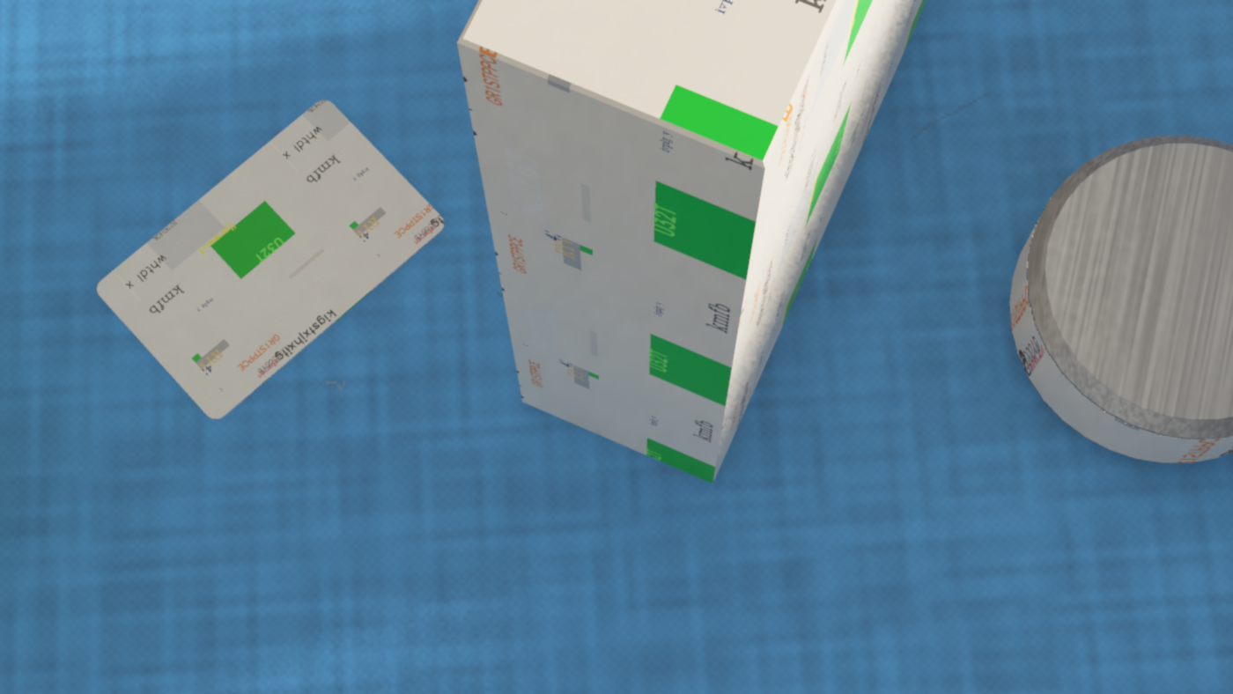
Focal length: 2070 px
What's the distance from my viewpoint to the card at 269,258? Depth: 58.4 cm.
how far away is point 659,426 from the camera in this shot It's 53.3 cm away.
distance camera point 274,677 Somewhere near 55.0 cm.
